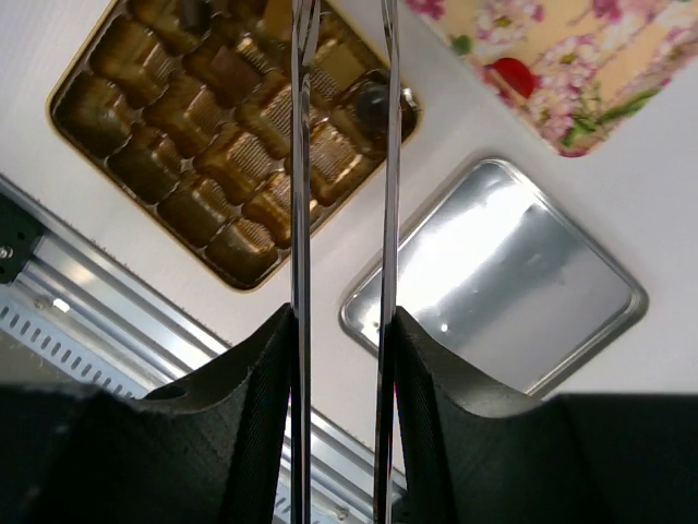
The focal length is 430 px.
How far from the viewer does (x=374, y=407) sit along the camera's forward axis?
1.283ft

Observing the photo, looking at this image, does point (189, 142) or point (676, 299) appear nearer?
point (189, 142)

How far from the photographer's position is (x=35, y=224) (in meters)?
0.351

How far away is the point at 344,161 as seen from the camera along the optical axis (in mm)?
307

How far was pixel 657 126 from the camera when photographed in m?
0.296

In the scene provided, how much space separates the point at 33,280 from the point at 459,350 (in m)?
0.378

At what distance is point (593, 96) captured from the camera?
29.1cm

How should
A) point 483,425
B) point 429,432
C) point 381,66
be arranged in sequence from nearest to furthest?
point 483,425 → point 429,432 → point 381,66

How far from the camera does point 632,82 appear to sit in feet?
0.942

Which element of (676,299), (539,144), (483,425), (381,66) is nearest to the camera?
(483,425)

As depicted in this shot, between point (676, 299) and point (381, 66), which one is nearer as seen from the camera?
point (381, 66)

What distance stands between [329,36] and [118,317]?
29.5 cm

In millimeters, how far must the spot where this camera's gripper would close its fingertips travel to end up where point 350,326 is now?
216

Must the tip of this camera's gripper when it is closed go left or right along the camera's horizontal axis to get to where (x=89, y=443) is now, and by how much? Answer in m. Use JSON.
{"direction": "left", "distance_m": 0.020}

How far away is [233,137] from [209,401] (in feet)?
0.837

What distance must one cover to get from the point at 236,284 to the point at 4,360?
27.8 cm

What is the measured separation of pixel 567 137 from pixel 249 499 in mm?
311

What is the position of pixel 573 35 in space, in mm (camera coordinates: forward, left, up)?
(280, -147, 150)

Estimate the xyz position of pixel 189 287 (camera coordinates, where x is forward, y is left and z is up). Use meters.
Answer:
(0.365, 0.138, -0.022)

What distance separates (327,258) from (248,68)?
0.491ft

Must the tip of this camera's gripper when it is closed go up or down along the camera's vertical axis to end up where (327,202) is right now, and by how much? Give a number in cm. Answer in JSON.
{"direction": "up", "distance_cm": 6.1}

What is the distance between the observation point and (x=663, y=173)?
1.005 feet

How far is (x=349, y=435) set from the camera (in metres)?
0.404

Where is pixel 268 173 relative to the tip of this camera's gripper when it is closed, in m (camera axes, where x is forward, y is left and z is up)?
(0.156, 0.056, 0.081)

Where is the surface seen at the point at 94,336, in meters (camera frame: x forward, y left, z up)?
(0.387, 0.234, -0.069)

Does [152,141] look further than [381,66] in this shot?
Yes

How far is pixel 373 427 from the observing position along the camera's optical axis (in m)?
0.398
